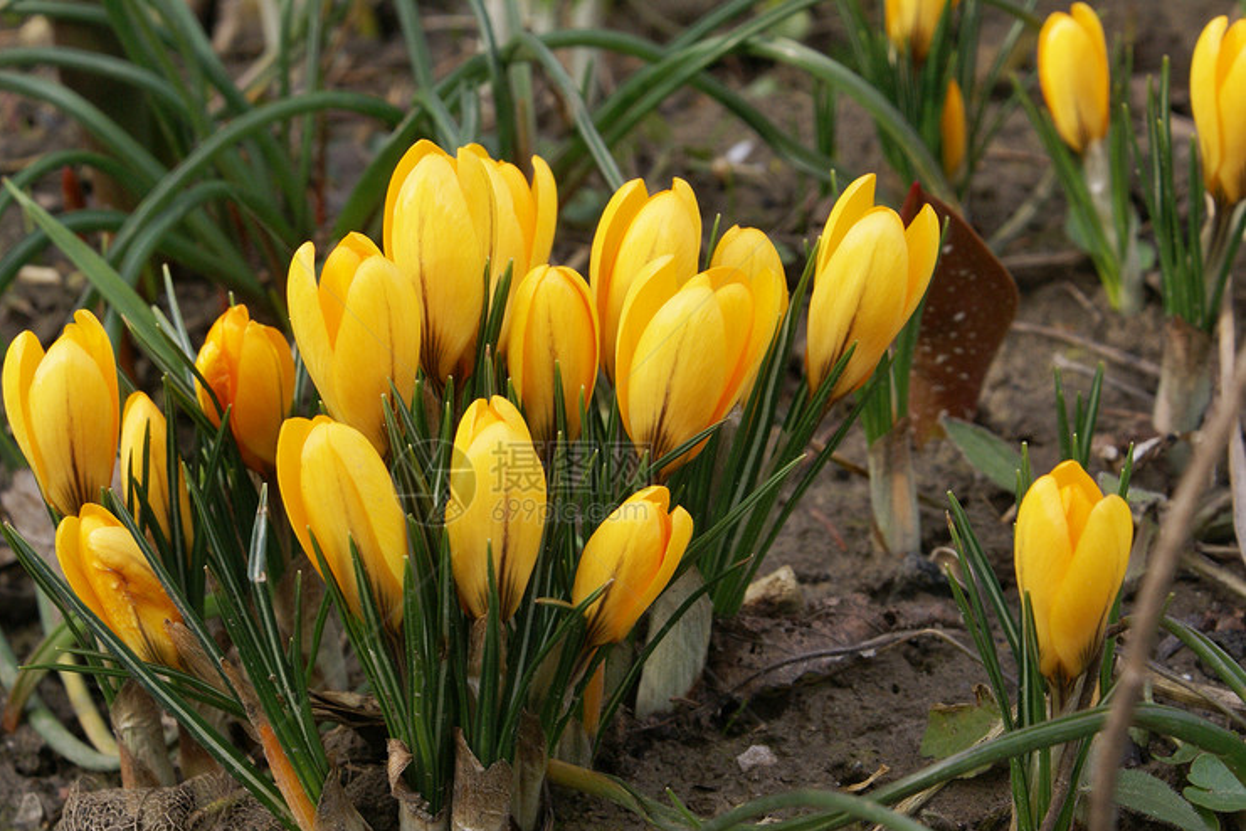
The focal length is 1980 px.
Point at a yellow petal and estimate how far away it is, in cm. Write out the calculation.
Pixel: (441, 259)
Edges: (429, 153), (453, 374)
Size in pixels = √((453 − 429)² + (374 − 153)²) = 222 px
Physical size ≈ 3.4 cm
Depth = focal length × physical size / size in pixels = 1980 × 3.4 / 222 = 30.3 cm
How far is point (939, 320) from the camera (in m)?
0.440
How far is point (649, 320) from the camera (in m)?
0.303
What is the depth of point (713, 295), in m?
0.293
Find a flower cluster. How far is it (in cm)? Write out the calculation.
Pixel: (454, 458)
Edges: (84, 606), (932, 263)
Size in pixels = √((932 − 84)² + (606 − 263)²) = 915 px
Physical size ≈ 14.2 cm
Depth = focal length × physical size / size in pixels = 1980 × 14.2 / 915 = 30.7 cm
